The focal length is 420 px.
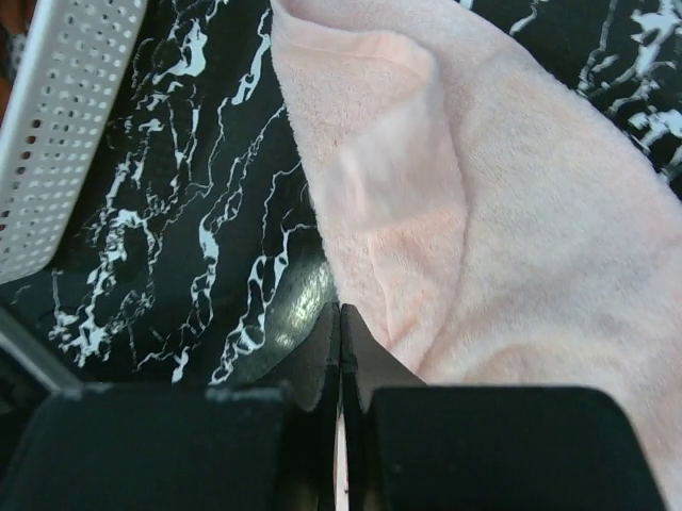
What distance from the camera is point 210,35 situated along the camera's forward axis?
29.8 centimetres

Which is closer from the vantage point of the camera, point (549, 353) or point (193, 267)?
point (549, 353)

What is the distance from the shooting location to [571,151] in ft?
0.749

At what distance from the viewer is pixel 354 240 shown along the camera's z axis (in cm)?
27.6

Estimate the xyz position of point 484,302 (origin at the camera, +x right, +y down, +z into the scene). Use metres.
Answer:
(0.085, 0.026, 0.256)

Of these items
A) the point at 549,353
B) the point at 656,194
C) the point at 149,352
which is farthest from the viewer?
the point at 149,352

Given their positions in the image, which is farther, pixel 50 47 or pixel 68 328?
pixel 68 328

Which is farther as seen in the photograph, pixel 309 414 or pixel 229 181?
pixel 229 181

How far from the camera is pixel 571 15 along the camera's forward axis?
225 mm

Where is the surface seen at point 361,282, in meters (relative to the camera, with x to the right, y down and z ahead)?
(0.011, 0.015, 0.279)

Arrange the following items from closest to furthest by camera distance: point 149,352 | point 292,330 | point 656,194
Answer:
point 656,194 < point 292,330 < point 149,352

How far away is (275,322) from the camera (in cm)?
30.6

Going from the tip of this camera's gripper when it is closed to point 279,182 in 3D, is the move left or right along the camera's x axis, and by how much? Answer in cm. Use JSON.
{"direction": "left", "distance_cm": 4.4}

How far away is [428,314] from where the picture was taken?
0.840 ft

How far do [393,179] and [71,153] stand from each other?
244mm

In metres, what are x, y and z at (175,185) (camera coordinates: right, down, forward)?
(-0.132, -0.058, 0.322)

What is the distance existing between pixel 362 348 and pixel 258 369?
9.21 inches

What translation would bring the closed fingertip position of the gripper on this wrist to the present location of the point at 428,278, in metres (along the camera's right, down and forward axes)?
(0.054, -0.008, 0.114)

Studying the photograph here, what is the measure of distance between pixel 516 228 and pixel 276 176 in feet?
0.530

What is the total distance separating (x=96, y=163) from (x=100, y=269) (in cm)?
9.0

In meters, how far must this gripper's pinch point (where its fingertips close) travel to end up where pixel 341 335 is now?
0.037

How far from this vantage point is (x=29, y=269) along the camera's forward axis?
13.70 inches

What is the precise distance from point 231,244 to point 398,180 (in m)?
0.133

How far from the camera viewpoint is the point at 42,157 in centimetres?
29.0

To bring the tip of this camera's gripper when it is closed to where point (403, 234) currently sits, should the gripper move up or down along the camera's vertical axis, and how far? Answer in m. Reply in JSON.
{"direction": "up", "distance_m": 0.036}

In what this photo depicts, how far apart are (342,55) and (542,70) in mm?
116

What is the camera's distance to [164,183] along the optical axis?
0.325 m
